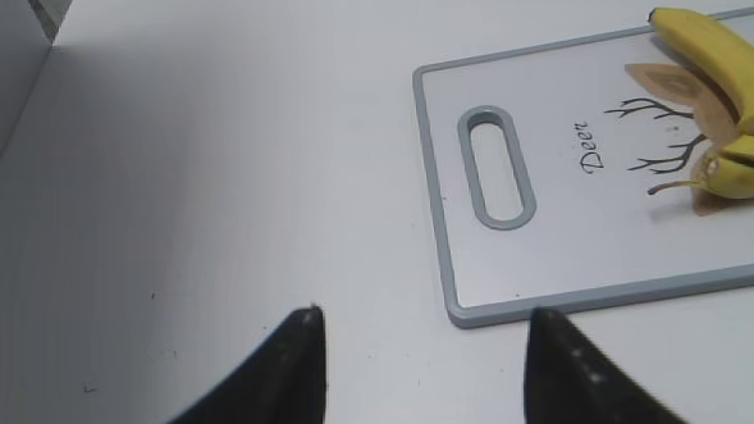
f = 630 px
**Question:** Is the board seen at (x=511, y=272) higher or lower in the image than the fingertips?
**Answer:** higher

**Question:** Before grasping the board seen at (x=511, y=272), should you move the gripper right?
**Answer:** yes

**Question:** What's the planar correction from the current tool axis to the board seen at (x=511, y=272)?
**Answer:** right: 56mm, then down: 109mm

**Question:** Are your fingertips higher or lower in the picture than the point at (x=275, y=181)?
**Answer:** lower

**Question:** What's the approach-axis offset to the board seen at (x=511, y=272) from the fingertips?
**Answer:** approx. 228mm

